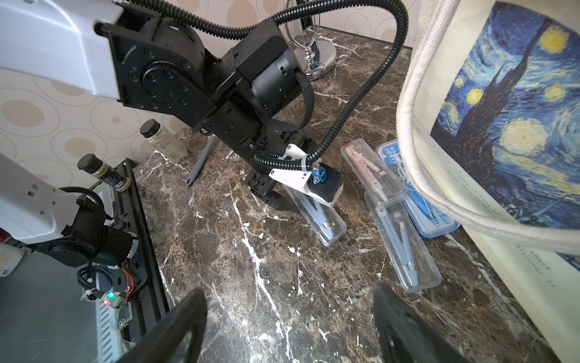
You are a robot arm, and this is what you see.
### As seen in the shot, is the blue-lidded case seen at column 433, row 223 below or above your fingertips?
In the shot, the blue-lidded case seen at column 433, row 223 is above the fingertips.

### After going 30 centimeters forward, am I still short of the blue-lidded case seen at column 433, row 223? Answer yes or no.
no

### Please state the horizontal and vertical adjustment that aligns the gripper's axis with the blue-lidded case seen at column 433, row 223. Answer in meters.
You'd move 0.192 meters to the right and 0.082 meters down.

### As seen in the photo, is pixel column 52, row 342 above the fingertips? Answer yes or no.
No.

